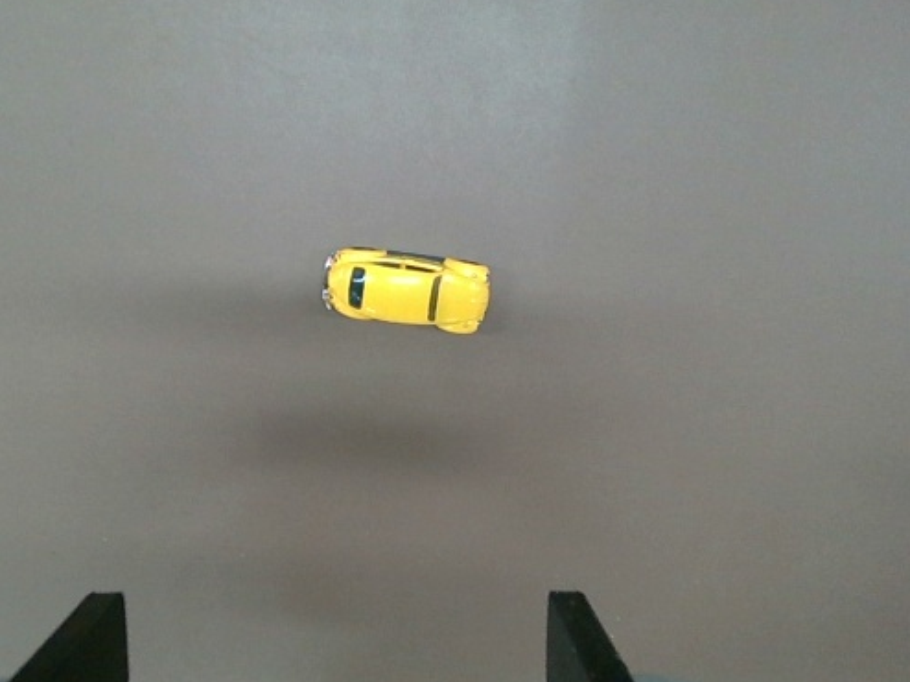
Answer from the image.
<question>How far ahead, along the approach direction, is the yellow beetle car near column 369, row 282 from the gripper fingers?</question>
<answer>~11.6 in</answer>
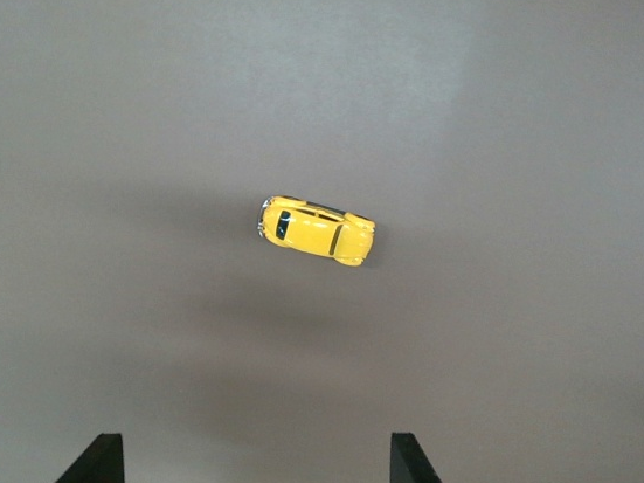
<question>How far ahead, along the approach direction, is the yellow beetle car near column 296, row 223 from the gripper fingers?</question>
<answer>~9.9 in</answer>
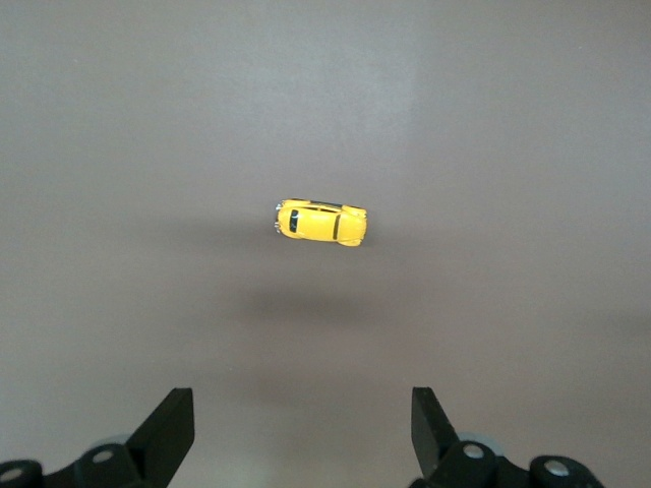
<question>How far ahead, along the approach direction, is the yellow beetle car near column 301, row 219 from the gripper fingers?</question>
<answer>~11.7 in</answer>
